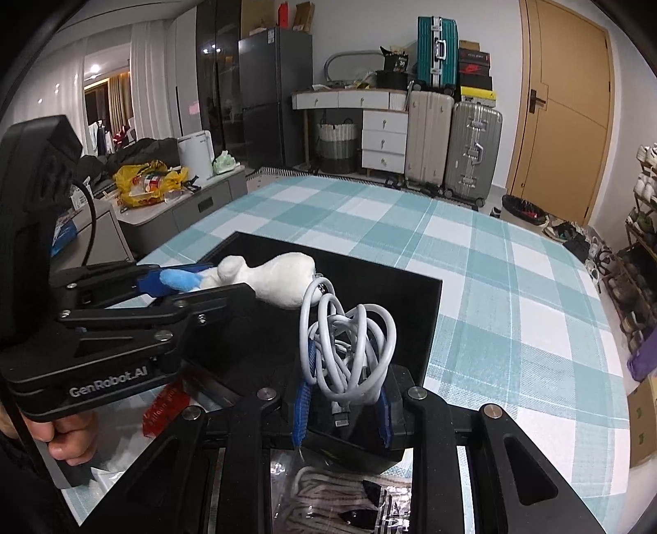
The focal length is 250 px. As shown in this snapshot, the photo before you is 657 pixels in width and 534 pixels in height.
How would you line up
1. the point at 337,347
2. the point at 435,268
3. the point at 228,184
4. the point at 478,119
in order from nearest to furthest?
the point at 337,347
the point at 435,268
the point at 228,184
the point at 478,119

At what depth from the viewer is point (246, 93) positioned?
68.54 inches

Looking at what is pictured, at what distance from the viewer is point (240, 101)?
1830mm

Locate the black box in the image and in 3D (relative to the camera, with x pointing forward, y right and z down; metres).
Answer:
[415, 325], at (0.171, 0.052, 0.029)

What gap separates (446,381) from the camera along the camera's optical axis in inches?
7.02

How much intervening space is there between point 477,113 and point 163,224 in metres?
1.810

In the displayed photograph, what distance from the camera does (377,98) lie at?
143.0cm

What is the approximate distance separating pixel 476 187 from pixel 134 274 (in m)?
1.868

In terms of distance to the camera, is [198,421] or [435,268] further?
[435,268]

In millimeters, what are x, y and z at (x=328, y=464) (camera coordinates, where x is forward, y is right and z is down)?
(114, -7, 100)

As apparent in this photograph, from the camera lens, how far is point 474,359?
0.192 m

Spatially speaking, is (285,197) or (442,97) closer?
(285,197)

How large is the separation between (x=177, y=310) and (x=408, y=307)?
0.145 metres

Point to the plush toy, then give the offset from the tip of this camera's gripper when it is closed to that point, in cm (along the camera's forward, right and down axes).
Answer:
[279,275], offset (1.3, -3.6, -4.2)

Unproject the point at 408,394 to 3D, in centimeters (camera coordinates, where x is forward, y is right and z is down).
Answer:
(7.6, 2.3, 3.6)

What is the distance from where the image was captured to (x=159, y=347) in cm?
6.9

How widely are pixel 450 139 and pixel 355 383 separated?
72.16 inches

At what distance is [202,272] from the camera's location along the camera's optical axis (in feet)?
0.472

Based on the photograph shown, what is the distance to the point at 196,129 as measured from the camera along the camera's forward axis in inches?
90.61

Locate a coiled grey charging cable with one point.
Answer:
(349, 349)
